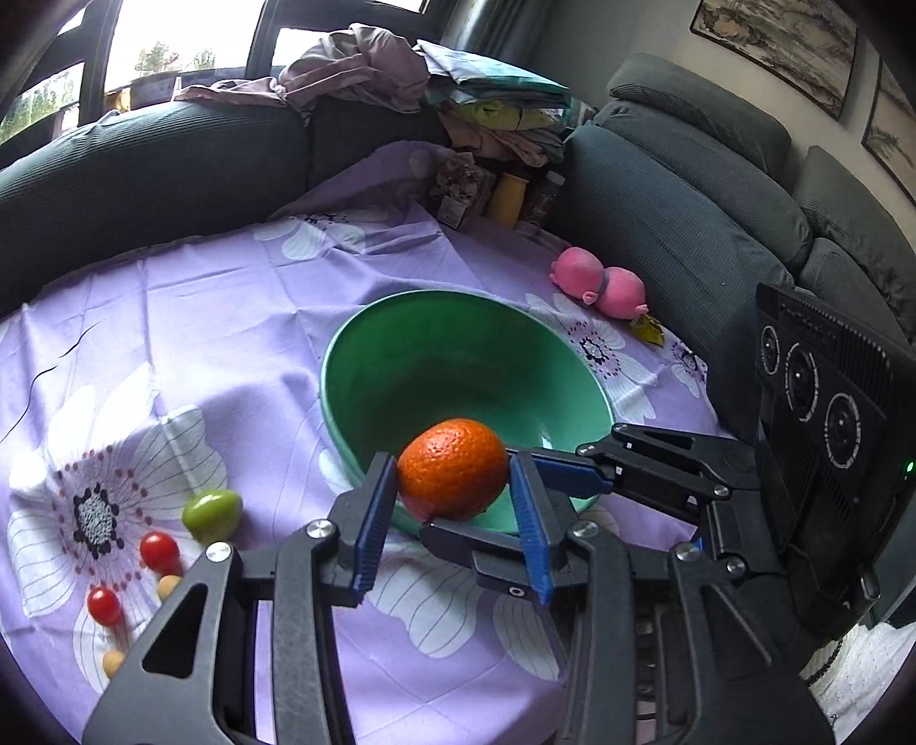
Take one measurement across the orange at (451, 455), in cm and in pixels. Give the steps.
Actual span ~ 3.5 cm
Opposite edges: (449, 419), (455, 520)
Span in pixels = sqrt((455 - 449)**2 + (520 - 419)**2) = 101 px
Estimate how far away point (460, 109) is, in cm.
51.5
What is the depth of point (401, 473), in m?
0.11
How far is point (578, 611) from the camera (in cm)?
6.2
